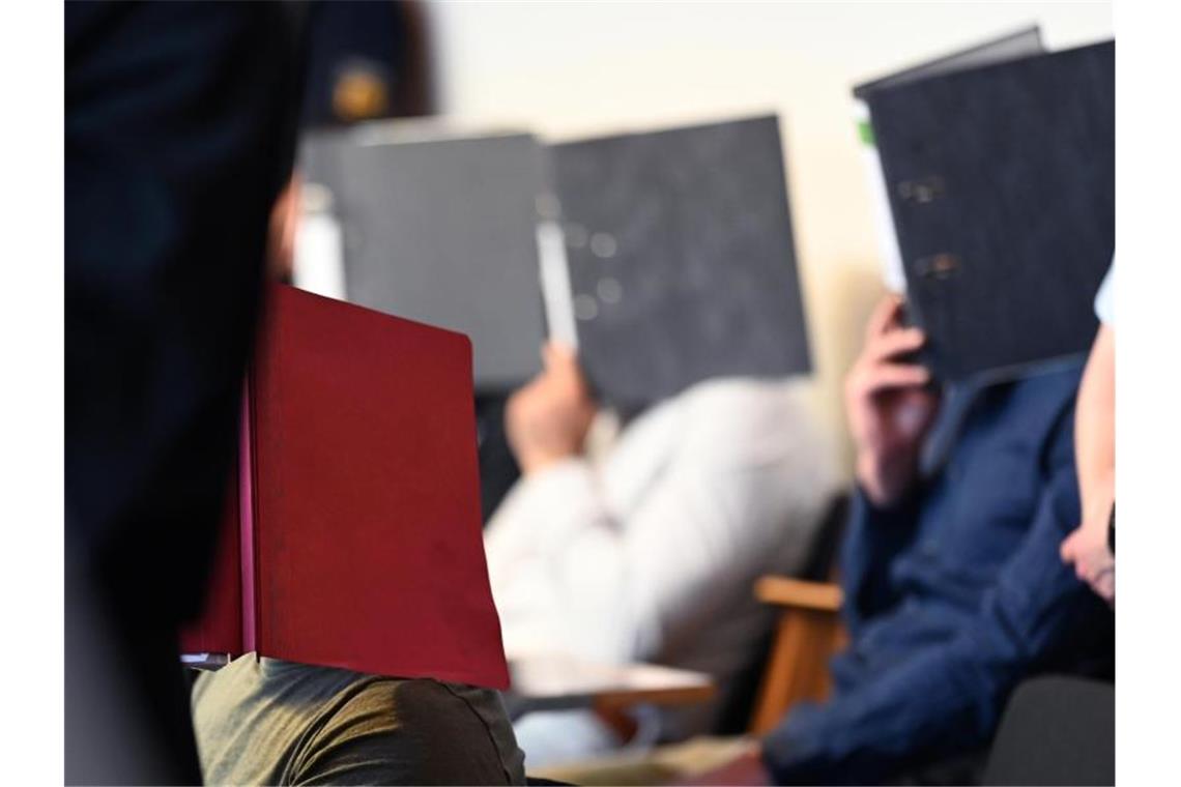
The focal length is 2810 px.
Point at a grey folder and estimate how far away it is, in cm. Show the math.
Location: (1003, 205)
Edges: (991, 375), (1012, 61)
Size in the image = sqrt((1012 - 991)**2 + (375 - 61)**2) = 315 px
Real size ~ 31.1 cm
Depth = focal length * real size / size in the image = 2810 * 31.1 / 315 = 277.4 cm
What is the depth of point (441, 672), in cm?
235.9
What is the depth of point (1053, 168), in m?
2.73
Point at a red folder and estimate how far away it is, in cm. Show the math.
Location: (355, 502)
Edges: (338, 301), (366, 669)
Size in the image = sqrt((366 - 338)**2 + (669 - 301)**2) = 369 px
Real size ~ 30.9 cm
Depth = focal length * real size / size in the image = 2810 * 30.9 / 369 = 235.3 cm
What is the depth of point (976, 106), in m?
2.77
